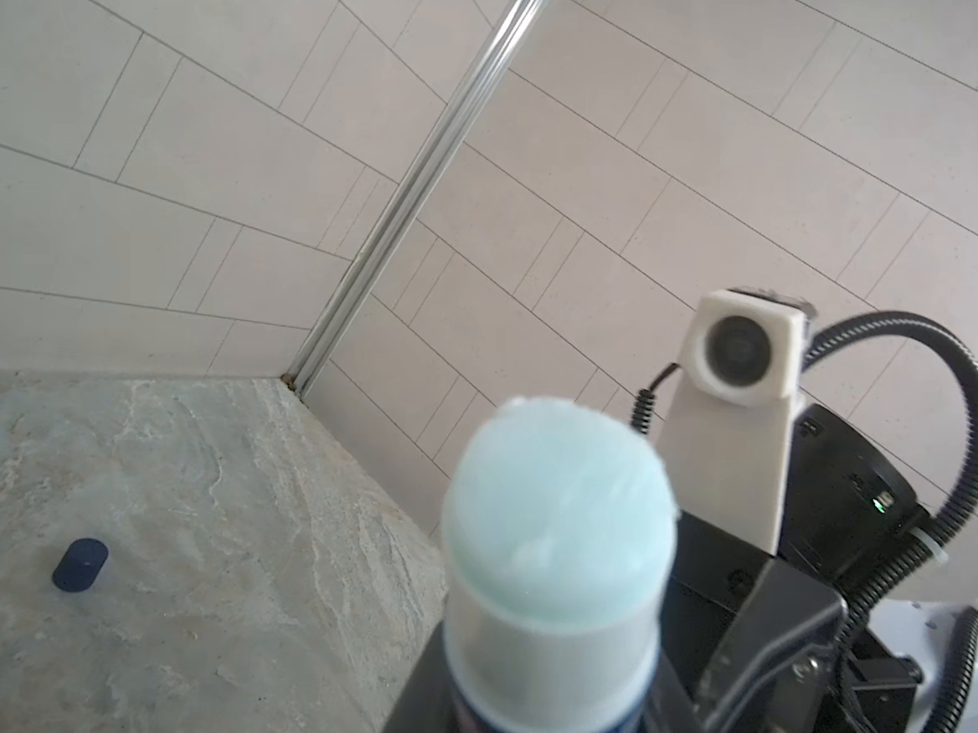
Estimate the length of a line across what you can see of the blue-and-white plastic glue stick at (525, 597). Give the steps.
Actual span ≈ 2.1 cm
Endpoints: (448, 597), (661, 597)
Span in pixels = 661 - 448 = 213 px
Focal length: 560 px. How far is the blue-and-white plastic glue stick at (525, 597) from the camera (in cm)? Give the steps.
Distance from the camera = focal length · actual span / span in pixels = 560 · 2.1 / 213 = 5.5 cm
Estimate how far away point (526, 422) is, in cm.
6.1
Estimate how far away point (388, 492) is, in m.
0.844
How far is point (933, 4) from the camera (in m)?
0.667
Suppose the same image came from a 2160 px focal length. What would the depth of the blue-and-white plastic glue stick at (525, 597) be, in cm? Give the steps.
Distance from the camera = focal length · actual span / span in pixels = 2160 · 2.1 / 213 = 21.3 cm
